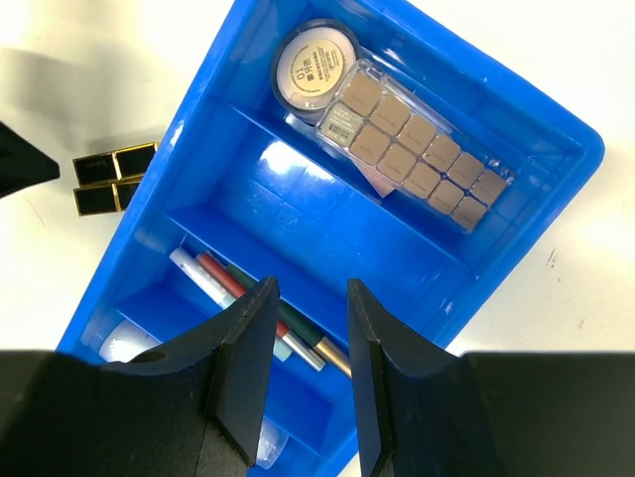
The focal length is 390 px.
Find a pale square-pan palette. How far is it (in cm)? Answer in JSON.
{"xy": [417, 144], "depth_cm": 23.8}
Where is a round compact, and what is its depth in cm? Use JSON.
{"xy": [316, 70], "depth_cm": 24.2}
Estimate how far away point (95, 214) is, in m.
0.31
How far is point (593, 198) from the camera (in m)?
0.26
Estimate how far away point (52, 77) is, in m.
0.31
